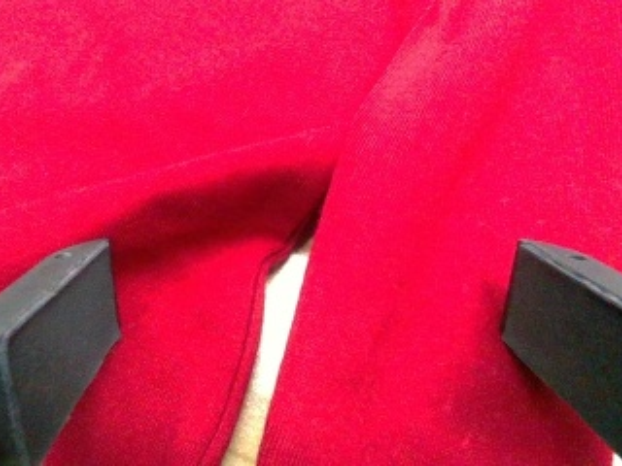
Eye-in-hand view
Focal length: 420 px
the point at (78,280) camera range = 7.1cm
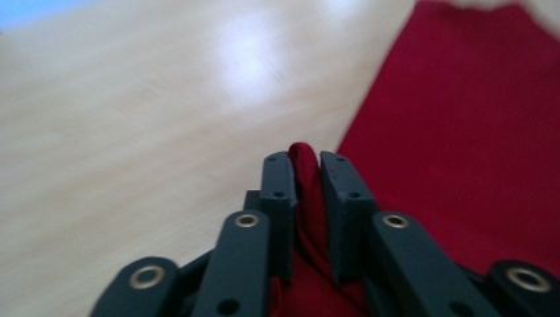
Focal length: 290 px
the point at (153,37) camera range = 25.0cm
